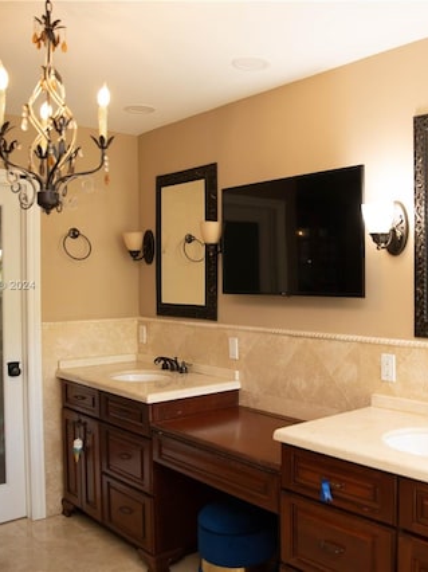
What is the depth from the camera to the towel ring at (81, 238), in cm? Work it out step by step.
Opposite edges: (64, 234), (89, 256)
True size parallel to the image plane ≈ 22.8 cm
Size in pixels = √((89 - 64)² + (256 - 234)²) = 33 px
Focal length ≈ 610 px
Depth = focal length × true size / size in pixels = 610 × 22.8 / 33 = 421.5 cm
